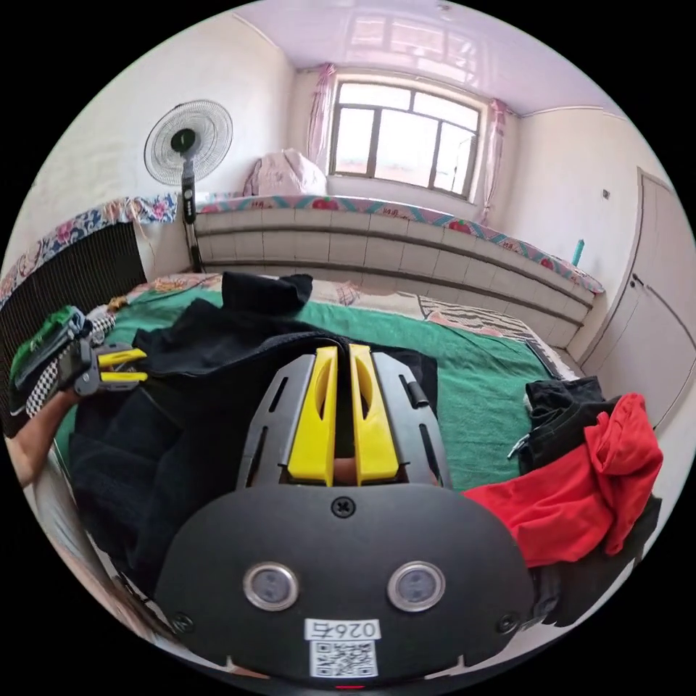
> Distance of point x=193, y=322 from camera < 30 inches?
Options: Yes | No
Yes
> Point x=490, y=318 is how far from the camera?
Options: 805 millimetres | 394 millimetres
805 millimetres
